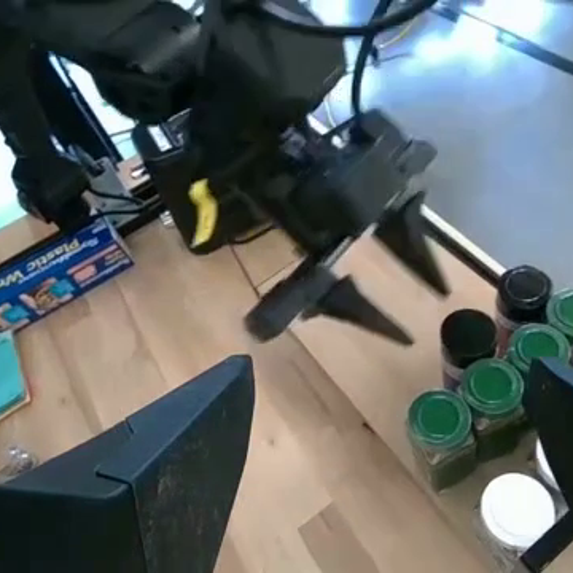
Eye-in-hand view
I want a half-size crop that excludes the black lid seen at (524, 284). Which half do I discard, right or left? Return JSON.
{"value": "right"}

With the gripper at the image centre, which of its sides is more likely to bump the black lid, right or left? Return JSON.
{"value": "right"}

